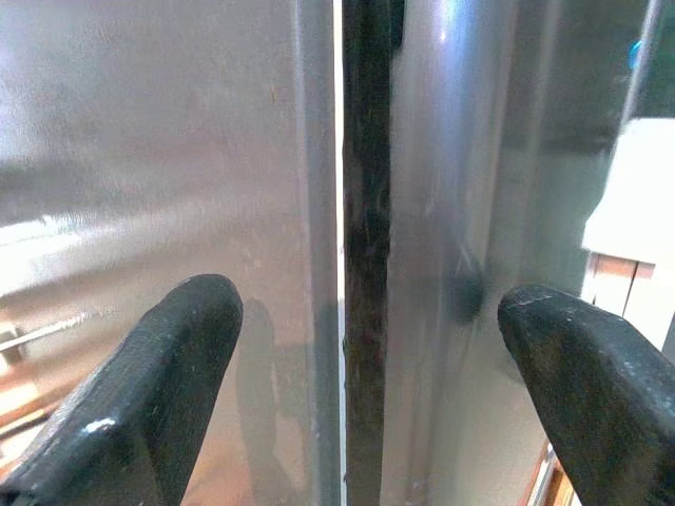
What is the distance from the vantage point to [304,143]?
104mm

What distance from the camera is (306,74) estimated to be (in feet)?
0.323

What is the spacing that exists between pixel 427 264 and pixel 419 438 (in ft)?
0.187

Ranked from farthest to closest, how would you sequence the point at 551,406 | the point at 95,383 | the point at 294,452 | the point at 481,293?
the point at 294,452
the point at 481,293
the point at 551,406
the point at 95,383

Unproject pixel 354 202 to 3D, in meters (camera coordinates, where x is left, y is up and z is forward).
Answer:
(-0.003, 0.012, 0.103)

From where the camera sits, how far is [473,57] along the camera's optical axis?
8.9 cm

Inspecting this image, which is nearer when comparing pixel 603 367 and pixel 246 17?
pixel 603 367

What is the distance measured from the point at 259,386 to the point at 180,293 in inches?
3.12

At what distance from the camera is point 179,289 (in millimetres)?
90

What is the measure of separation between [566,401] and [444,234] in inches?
1.66

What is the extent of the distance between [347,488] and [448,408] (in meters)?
0.049

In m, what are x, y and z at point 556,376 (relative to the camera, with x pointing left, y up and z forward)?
(-0.040, -0.023, 0.079)

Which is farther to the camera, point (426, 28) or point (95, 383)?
point (426, 28)

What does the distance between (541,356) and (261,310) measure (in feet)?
0.275

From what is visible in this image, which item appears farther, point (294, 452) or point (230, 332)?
point (294, 452)

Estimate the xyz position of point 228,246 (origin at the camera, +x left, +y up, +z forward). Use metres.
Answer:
(0.036, 0.002, 0.137)

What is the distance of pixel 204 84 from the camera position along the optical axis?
120 mm

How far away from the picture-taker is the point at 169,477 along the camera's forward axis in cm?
6.6

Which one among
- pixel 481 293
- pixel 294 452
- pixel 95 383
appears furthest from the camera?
pixel 294 452

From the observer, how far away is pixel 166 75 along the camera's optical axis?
13.1 centimetres

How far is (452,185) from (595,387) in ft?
0.160

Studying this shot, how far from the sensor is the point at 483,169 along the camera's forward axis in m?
0.101

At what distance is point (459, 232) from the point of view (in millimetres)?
102
